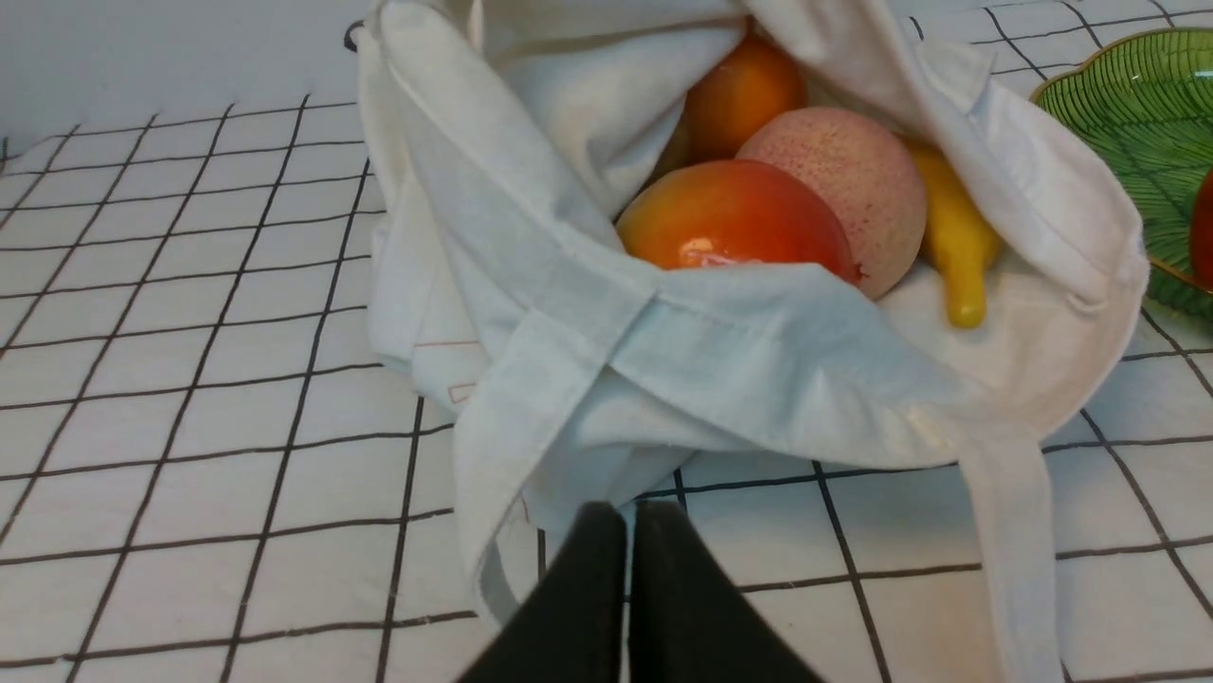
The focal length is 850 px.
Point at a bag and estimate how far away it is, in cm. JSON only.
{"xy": [608, 366], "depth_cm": 21.3}
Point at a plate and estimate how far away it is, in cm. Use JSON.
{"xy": [1131, 101], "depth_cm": 42.5}
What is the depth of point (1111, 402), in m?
0.308
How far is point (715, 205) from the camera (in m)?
0.225
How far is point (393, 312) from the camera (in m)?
0.250
